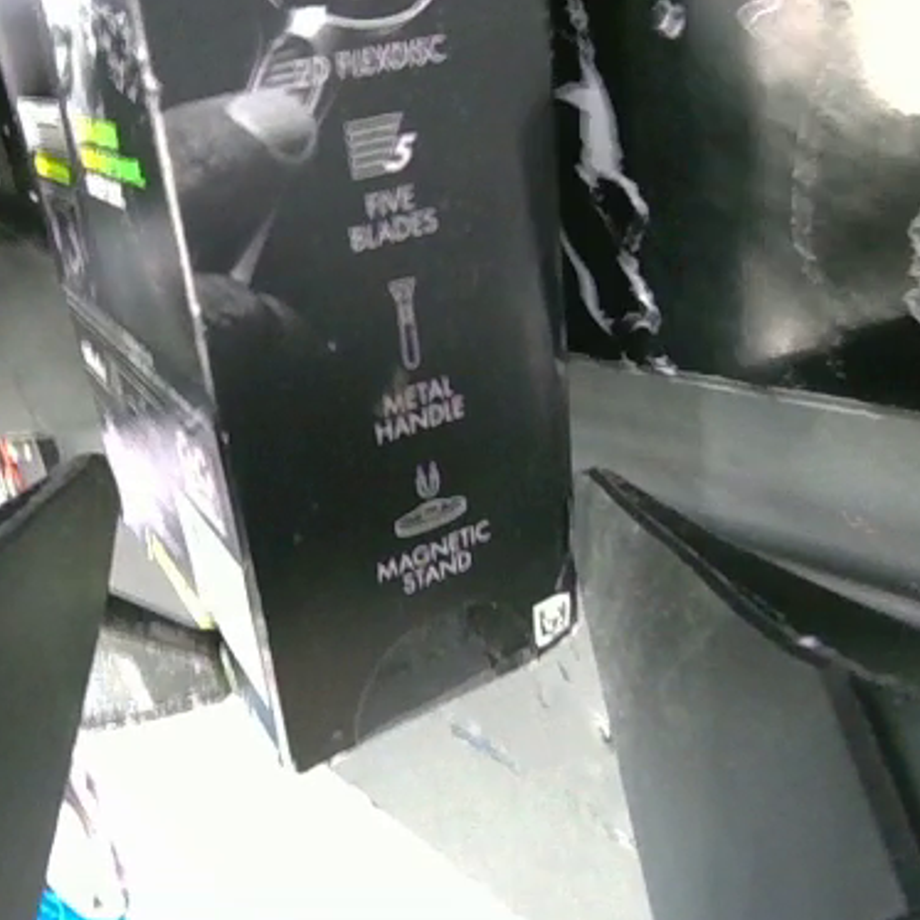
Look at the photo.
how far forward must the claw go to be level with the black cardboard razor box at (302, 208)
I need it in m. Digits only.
0.008
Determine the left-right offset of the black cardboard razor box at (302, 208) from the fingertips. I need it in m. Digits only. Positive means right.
-0.003
